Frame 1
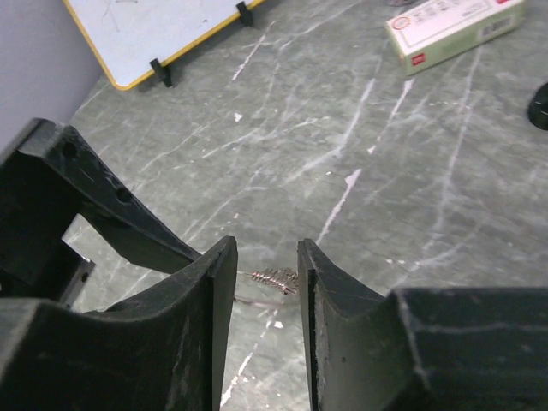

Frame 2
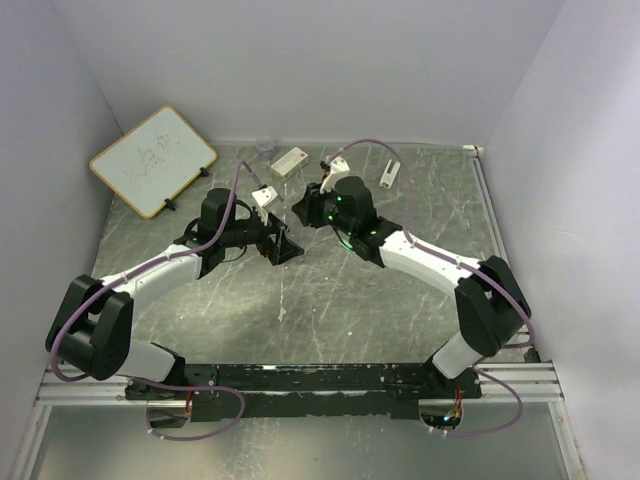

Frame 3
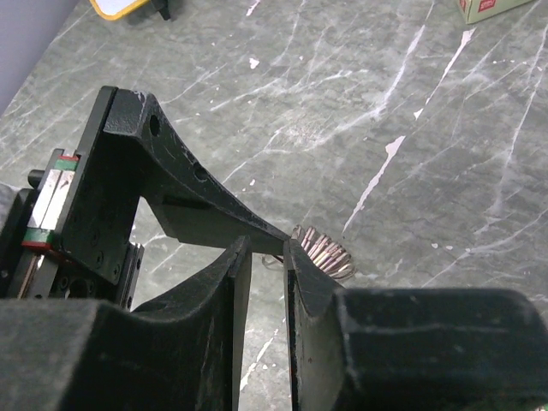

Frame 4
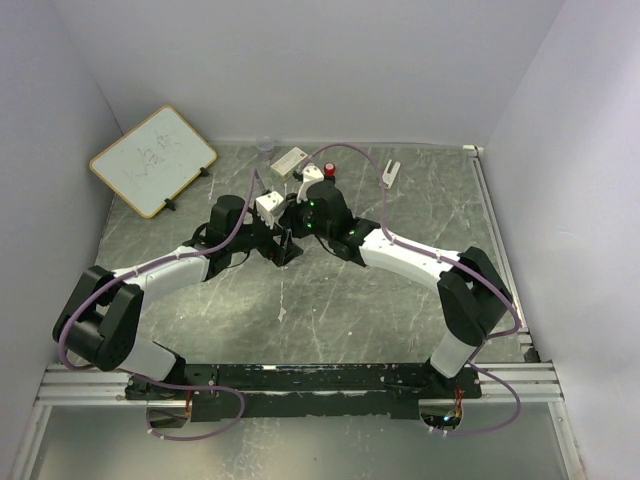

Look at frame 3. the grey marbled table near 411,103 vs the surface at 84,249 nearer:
the surface at 84,249
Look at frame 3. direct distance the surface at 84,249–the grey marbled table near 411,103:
28.5 centimetres
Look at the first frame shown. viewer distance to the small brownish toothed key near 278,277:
33.9 centimetres
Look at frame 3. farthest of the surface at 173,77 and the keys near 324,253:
the surface at 173,77
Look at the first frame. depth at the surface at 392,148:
34.3 centimetres
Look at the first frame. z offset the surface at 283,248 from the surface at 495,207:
6.1 centimetres
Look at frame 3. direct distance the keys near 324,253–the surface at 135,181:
19.2 centimetres
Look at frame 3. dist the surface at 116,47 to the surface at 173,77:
11.5 centimetres
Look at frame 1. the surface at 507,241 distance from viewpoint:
27.8 centimetres
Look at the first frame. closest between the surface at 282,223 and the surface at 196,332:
the surface at 196,332
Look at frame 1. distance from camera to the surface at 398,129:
34.7 centimetres
